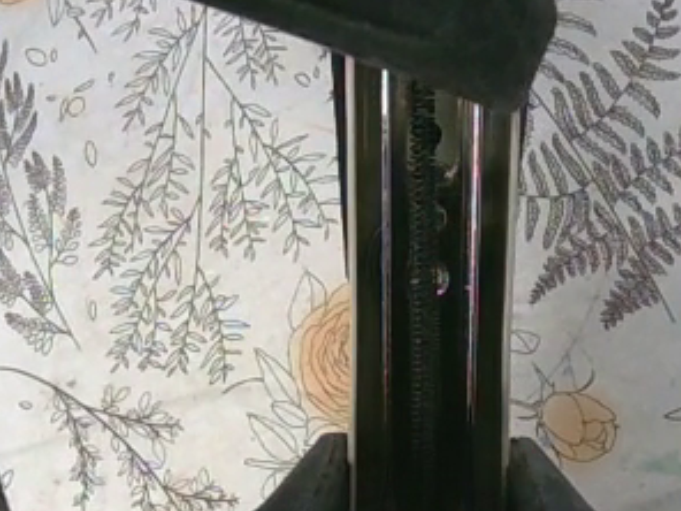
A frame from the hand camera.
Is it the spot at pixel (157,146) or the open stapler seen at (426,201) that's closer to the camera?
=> That would be the open stapler seen at (426,201).
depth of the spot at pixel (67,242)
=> Estimated at 27.4 centimetres.
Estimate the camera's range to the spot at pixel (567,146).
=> About 22.8 centimetres.
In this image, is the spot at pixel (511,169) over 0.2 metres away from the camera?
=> Nope
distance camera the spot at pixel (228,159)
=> It's roughly 26.2 centimetres from the lens.
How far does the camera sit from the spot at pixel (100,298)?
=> Looks like 26.6 centimetres.
